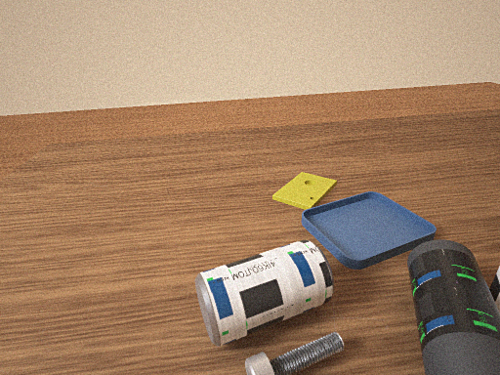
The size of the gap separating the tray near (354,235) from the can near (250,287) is 5.4cm.
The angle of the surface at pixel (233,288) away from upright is 64 degrees.
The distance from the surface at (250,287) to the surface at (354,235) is 20.6cm.
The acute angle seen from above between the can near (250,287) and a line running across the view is 23 degrees.
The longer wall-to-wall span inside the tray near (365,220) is 14.0cm.
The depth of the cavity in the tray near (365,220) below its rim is 1.2cm.
